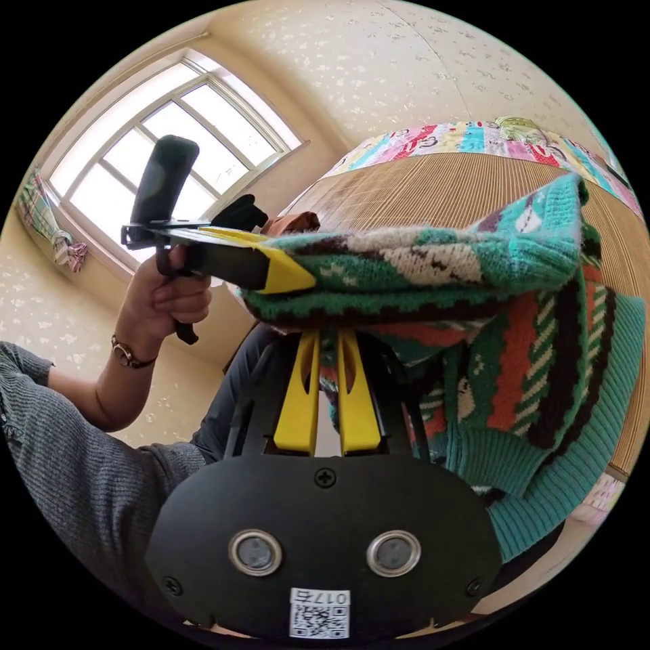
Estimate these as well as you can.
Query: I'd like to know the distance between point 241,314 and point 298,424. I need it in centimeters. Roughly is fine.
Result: Roughly 185 centimeters.
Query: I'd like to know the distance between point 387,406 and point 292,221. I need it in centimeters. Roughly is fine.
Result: Roughly 72 centimeters.
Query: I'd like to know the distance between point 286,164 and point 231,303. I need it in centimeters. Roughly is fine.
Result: Roughly 144 centimeters.
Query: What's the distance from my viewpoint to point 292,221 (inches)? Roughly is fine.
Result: Roughly 25 inches.
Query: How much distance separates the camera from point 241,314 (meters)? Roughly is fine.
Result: Roughly 1.73 meters.
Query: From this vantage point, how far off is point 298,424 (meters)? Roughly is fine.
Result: Roughly 0.07 meters.
